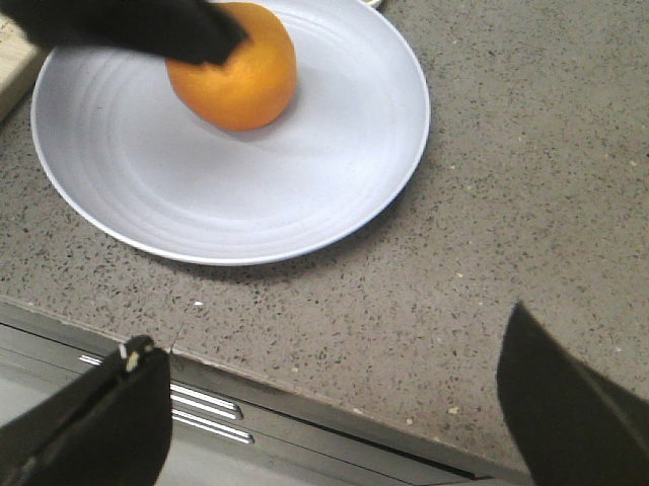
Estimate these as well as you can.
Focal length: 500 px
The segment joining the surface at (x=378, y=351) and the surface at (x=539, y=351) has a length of 160 mm.
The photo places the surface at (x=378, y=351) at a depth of 253 mm.
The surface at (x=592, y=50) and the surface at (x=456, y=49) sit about 103 mm from each other.
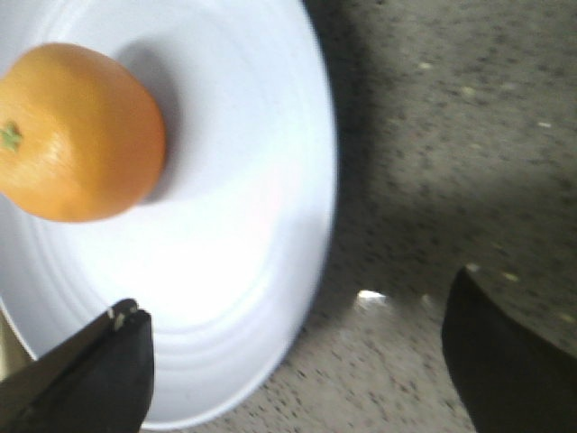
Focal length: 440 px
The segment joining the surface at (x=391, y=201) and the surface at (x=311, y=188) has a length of 30 mm.
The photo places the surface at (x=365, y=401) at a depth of 170 mm.
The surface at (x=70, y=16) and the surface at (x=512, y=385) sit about 250 mm from each other.
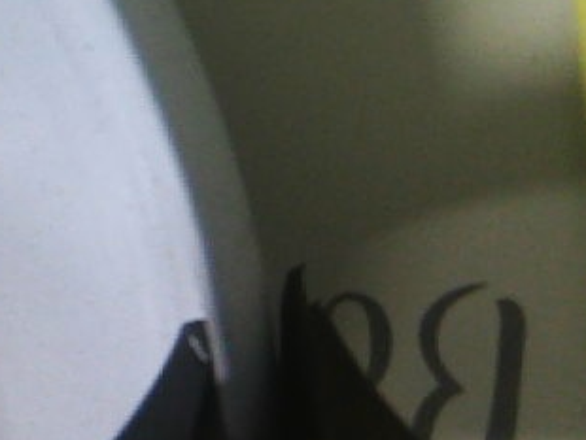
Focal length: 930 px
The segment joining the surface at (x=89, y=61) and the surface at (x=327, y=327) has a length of 53 mm.
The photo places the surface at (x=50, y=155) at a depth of 144 mm.
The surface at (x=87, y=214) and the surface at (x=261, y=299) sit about 48 mm from each other.
